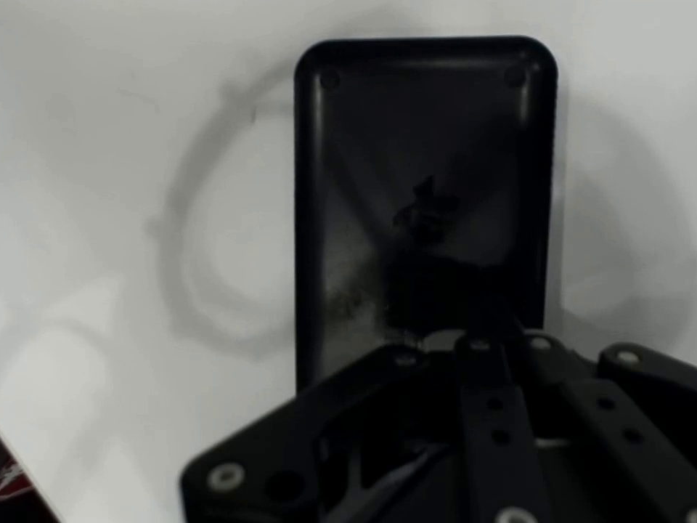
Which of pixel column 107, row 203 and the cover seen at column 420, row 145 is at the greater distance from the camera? My answer is pixel column 107, row 203.
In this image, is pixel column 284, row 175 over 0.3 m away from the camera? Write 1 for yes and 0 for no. 0
